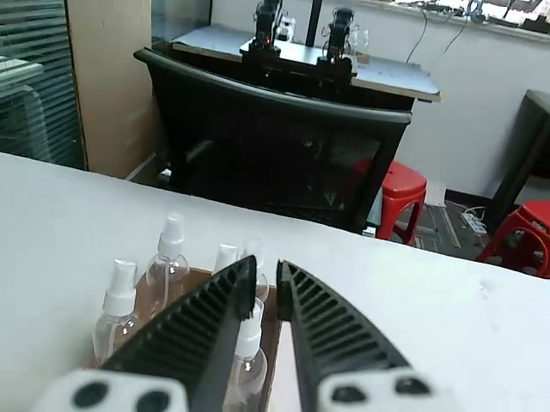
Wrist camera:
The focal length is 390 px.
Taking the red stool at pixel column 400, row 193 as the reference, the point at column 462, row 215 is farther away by two feet.
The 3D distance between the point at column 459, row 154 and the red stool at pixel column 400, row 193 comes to three feet.
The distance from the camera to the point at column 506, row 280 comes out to two feet.
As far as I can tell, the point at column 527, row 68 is seven feet from the camera.
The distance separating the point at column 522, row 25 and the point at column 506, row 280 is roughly six feet.
